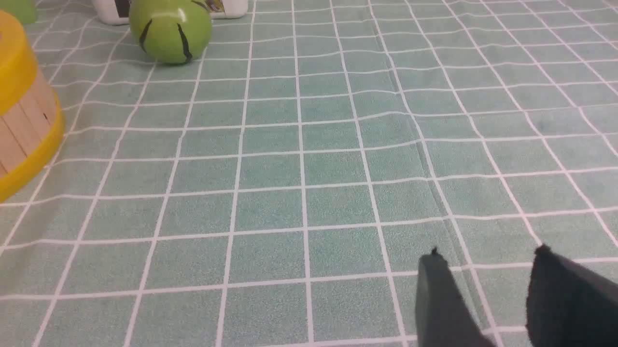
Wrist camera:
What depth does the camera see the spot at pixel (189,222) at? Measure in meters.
0.296 m.
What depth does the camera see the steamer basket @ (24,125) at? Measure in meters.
0.324 m.
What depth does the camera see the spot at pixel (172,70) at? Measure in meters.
0.444 m.
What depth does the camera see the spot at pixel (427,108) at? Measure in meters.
0.380 m.
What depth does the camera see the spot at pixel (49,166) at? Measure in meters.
0.345 m.
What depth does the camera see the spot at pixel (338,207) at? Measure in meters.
0.300 m.
